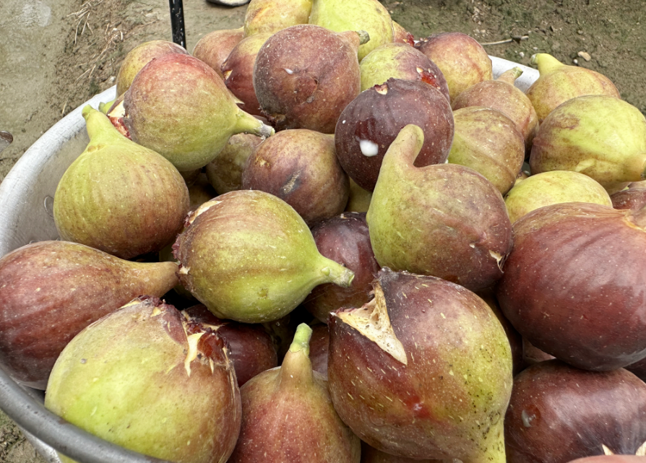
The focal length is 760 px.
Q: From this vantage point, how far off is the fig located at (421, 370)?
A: Approximately 20.3 cm.
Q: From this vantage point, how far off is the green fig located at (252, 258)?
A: Approximately 23.3 cm.
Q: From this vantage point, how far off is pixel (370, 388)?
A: Approximately 20.7 cm.
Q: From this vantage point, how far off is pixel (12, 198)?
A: Approximately 28.7 cm.
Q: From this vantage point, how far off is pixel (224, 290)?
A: Approximately 23.4 cm.
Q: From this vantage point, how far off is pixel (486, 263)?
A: Approximately 23.2 cm.
